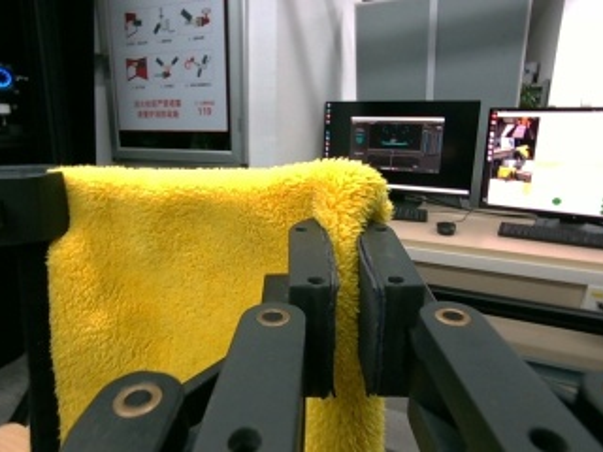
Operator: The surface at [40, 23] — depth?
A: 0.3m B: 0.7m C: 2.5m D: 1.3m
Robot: D
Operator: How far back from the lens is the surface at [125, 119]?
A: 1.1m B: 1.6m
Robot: B
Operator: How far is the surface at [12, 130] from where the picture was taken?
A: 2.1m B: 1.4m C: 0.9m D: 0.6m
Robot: B
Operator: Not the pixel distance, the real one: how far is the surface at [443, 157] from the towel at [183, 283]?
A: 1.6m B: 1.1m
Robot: A
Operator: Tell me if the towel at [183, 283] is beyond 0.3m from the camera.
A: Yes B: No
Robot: B
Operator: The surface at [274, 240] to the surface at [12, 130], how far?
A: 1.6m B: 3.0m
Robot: A
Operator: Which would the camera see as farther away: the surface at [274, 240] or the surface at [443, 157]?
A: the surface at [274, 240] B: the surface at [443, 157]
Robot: B
